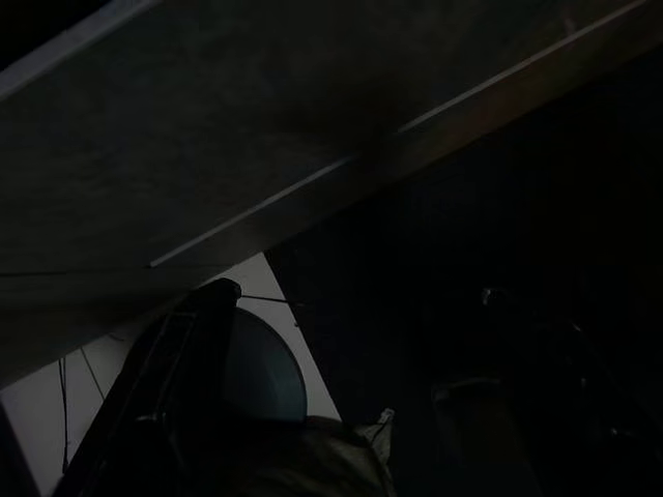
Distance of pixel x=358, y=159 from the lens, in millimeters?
The depth is 412 millimeters.
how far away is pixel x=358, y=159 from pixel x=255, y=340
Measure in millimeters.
Estimated: 405 millimeters.
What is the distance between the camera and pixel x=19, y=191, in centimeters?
It's 17.2 centimeters away.
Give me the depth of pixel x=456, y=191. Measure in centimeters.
The depth is 67.6 centimeters.
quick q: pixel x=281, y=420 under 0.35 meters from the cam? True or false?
False
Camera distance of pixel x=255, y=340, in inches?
27.4 inches.
